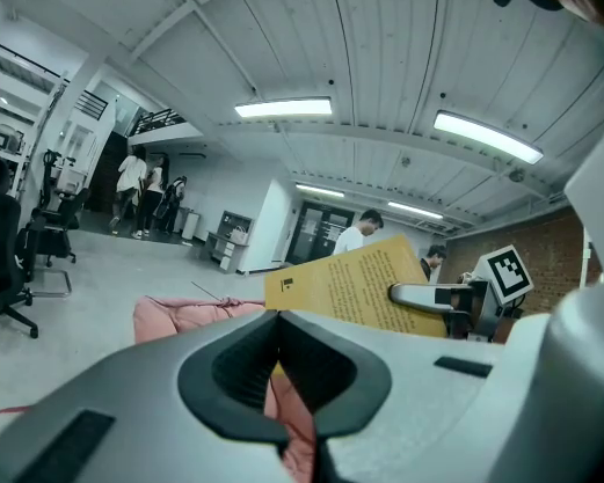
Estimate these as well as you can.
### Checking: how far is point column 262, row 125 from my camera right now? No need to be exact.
99 in

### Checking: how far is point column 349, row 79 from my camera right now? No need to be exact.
55 in

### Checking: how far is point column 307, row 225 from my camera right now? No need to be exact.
213 in

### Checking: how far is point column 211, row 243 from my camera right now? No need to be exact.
149 in

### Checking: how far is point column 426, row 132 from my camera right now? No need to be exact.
70 in

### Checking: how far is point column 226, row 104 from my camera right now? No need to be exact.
85 in

